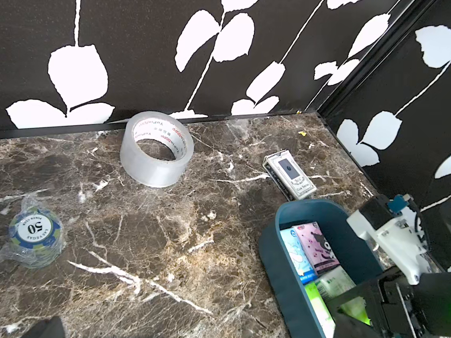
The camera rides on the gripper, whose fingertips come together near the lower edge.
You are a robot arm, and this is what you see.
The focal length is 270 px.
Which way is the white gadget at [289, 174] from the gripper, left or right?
right
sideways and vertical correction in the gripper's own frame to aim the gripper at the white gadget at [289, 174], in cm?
16 to the right, then 13 down
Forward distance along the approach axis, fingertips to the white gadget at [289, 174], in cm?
39
